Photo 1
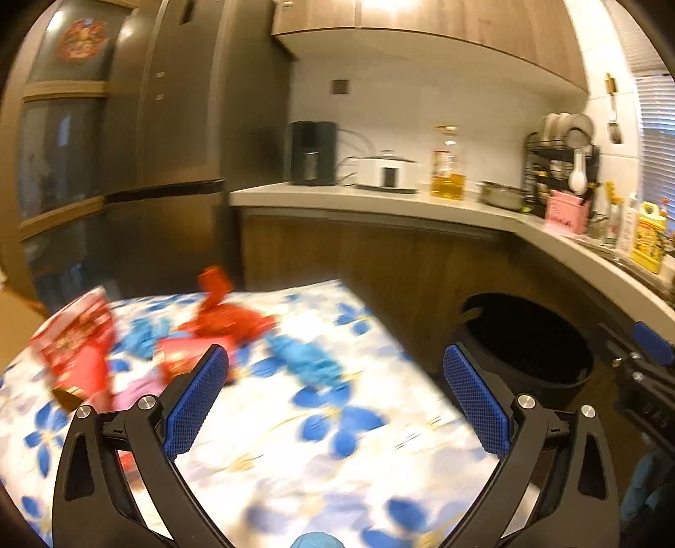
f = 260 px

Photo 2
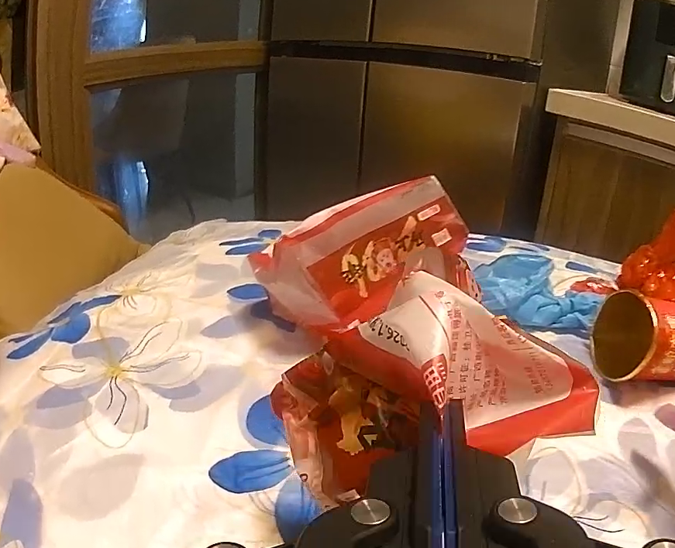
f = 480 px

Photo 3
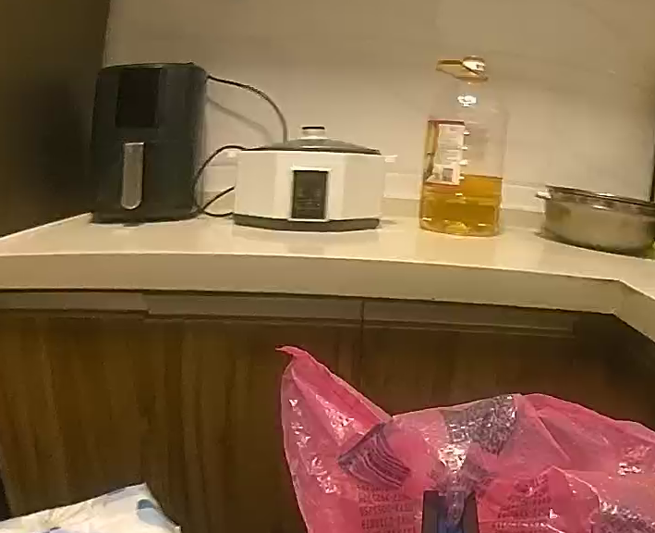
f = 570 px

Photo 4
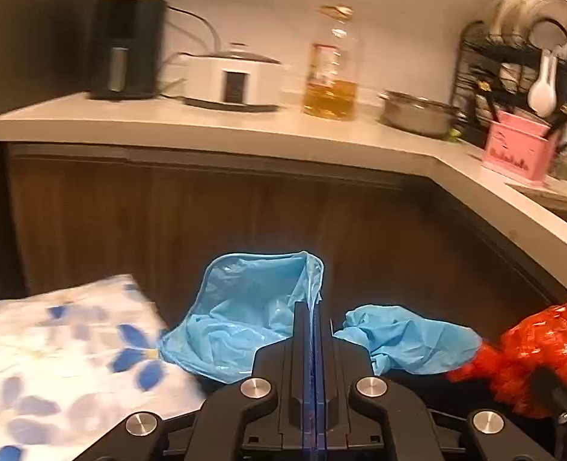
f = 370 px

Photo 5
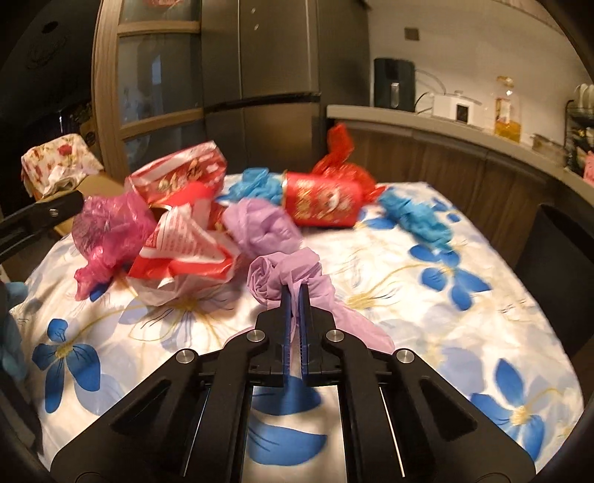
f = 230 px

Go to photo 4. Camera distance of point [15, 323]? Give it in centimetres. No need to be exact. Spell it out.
thirty-six centimetres
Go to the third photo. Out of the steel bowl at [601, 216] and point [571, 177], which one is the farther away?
point [571, 177]
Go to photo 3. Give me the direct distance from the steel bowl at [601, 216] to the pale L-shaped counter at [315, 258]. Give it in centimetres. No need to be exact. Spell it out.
sixty-one centimetres
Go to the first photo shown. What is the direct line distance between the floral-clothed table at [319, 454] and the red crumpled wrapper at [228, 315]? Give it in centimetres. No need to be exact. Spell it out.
twenty centimetres
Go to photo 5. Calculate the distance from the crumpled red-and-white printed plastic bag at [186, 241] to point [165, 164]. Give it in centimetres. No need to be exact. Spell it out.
twenty-one centimetres
